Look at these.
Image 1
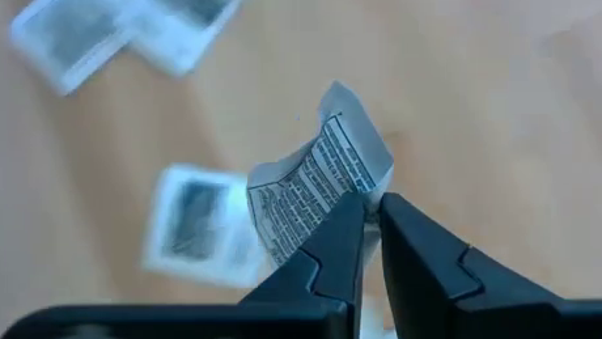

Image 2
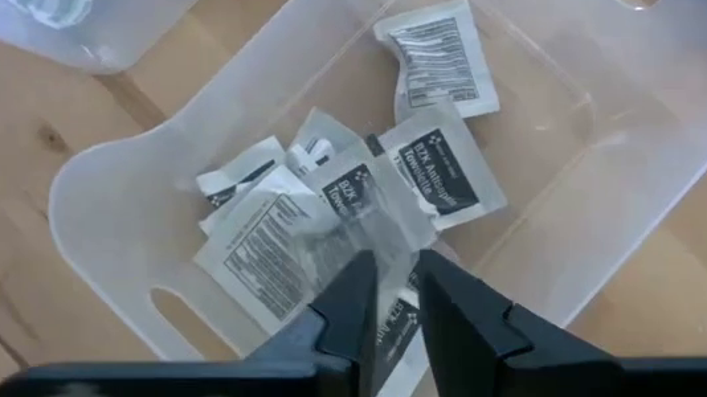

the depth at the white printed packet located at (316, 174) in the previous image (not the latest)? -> 0.115 metres.
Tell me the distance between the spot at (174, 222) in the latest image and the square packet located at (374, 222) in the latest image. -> 0.103 metres.
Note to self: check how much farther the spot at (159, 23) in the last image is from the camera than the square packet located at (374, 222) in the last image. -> 0.048 metres.
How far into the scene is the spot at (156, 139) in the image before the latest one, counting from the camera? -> 0.223 metres.
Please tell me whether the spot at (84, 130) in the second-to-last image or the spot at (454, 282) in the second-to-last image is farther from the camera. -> The spot at (84, 130) in the second-to-last image.
